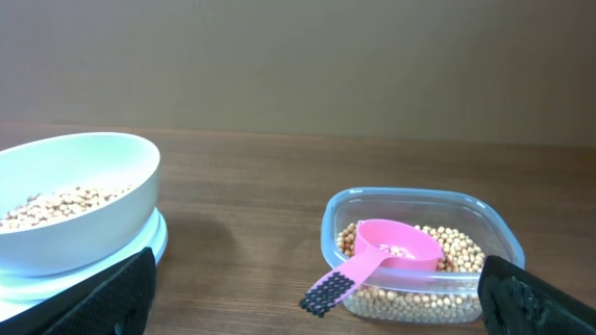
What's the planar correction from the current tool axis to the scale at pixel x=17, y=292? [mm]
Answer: left 235 millimeters; down 141 millimeters
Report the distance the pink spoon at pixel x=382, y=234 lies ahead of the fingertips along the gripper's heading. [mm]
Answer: 188 millimeters
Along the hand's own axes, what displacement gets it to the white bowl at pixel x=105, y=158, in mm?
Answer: left 238 millimeters; down 95 millimeters; forward 260 millimeters
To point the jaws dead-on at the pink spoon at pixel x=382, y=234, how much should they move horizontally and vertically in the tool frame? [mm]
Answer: right 60 millimeters; down 140 millimeters
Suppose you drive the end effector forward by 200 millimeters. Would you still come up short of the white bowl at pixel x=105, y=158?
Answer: yes
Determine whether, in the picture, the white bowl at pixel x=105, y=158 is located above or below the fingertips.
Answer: above
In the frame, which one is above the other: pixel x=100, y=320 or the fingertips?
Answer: the fingertips
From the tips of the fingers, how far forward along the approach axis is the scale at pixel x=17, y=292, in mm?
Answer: 117 millimeters
